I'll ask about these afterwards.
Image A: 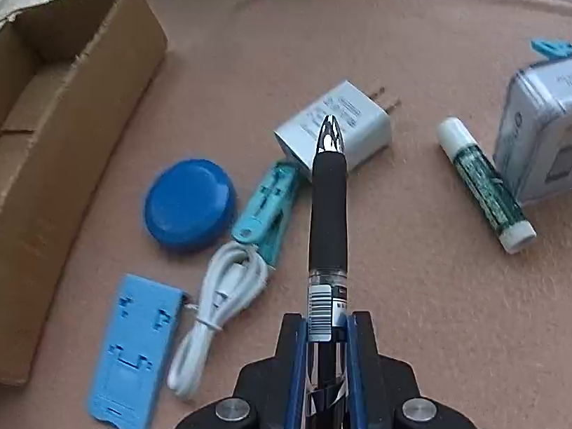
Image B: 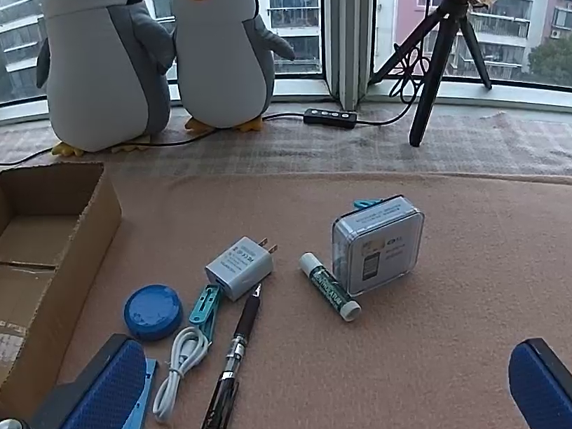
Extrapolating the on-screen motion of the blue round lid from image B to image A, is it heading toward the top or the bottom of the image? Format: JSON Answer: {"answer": "the top"}
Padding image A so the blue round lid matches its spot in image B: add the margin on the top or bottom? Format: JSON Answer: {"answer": "top"}
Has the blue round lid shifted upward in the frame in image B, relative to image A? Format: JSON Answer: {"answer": "no"}
